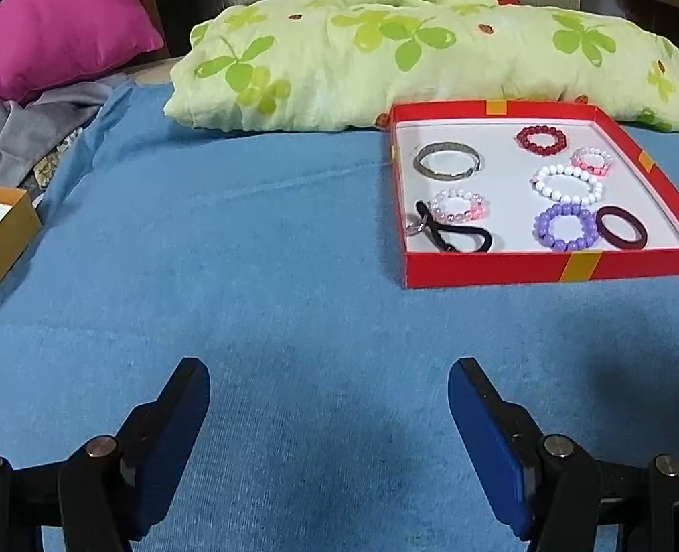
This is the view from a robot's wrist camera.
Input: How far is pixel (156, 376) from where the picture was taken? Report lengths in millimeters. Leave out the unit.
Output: 251
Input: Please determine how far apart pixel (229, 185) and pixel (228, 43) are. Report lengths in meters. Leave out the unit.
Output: 0.221
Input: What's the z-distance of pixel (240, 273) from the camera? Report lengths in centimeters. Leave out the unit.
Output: 31.3
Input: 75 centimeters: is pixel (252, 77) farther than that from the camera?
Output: no
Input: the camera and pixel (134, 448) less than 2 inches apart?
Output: no
